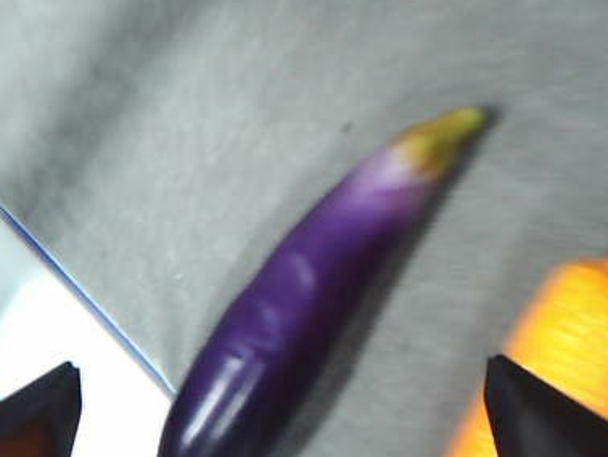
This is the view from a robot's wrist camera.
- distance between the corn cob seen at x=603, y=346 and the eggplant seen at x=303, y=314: 11.0 cm.
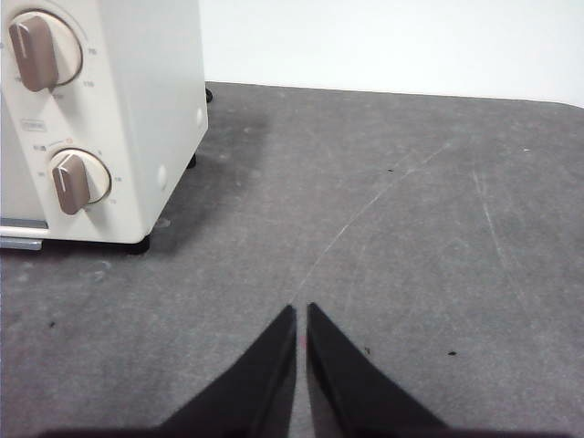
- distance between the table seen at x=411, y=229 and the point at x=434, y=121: 28.6 cm.
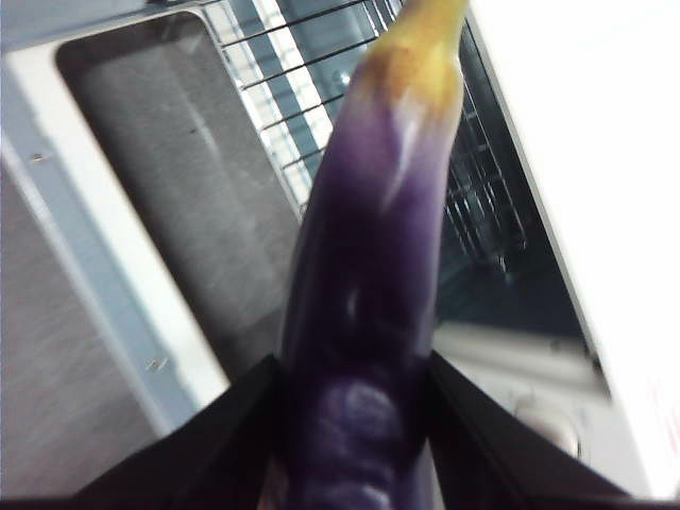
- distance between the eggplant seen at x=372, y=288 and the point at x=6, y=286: 25.7 cm.
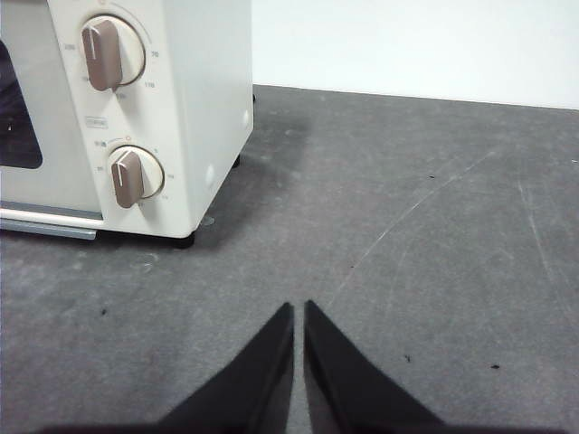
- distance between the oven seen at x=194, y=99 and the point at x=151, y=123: 3.2 cm.
